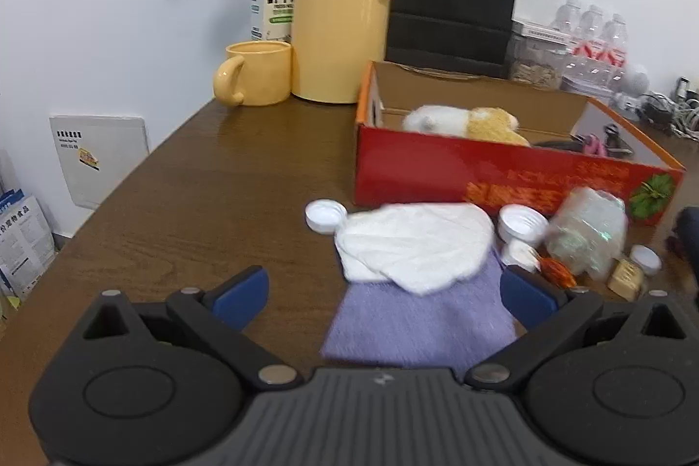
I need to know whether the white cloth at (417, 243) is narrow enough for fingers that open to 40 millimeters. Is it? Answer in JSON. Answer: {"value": false}
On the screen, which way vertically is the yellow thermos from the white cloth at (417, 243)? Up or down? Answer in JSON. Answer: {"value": "up"}
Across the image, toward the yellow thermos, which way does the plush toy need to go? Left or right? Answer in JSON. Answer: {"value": "left"}
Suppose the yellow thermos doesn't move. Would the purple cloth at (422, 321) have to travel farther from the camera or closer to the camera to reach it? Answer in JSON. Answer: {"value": "farther"}
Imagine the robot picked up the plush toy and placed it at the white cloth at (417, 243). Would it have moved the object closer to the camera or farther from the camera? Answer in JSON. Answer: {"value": "closer"}
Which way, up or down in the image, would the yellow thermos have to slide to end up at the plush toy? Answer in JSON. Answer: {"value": "down"}
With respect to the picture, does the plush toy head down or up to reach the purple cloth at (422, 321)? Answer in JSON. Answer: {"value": "down"}
